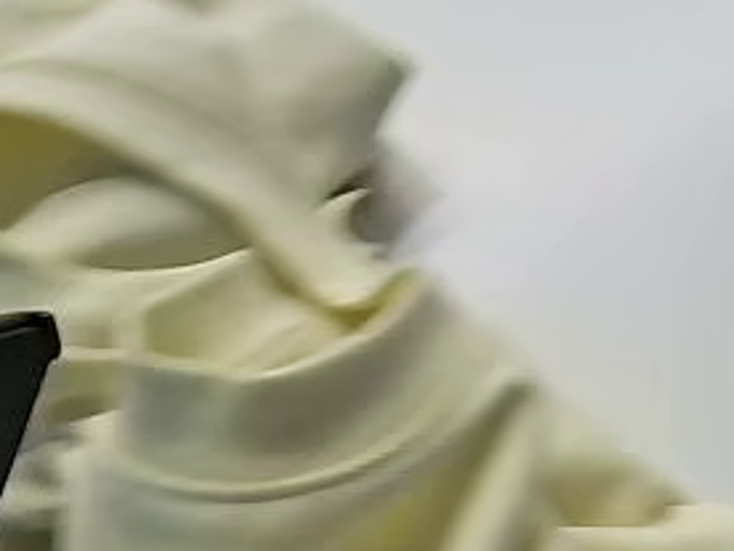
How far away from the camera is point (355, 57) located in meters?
0.196

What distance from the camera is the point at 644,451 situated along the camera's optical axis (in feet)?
0.589

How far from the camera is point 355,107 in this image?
0.198 metres

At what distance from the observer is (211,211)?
6.13 inches

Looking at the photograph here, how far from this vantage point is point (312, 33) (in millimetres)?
194

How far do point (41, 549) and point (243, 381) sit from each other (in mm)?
51

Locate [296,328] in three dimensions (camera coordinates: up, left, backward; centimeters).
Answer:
(-0.9, 1.2, -14.3)

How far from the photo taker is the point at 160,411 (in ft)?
0.443

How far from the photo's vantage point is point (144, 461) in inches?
5.31

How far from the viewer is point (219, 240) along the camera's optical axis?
6.12 inches

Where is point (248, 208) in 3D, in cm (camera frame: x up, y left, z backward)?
(1.2, 2.2, -15.3)

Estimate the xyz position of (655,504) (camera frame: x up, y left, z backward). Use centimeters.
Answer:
(-4.8, -6.0, -16.4)

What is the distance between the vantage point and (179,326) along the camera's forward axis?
14.3cm
